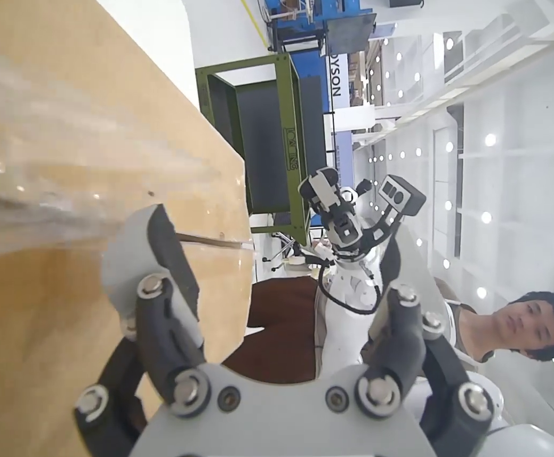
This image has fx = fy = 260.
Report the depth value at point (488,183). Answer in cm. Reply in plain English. The distance between the lens and point (488,183) is 441.2cm.
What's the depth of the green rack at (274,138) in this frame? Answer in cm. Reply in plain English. The green rack at (274,138) appears at a camera distance of 132.4cm.
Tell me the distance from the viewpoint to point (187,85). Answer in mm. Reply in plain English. From the lens, point (187,85) is about 525mm away.
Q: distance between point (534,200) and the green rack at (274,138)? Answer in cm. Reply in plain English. The green rack at (274,138) lies at a distance from point (534,200) of about 463.9cm.
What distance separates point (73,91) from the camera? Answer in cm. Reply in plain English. Point (73,91) has a depth from the camera of 11.3cm.
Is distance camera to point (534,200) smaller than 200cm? no
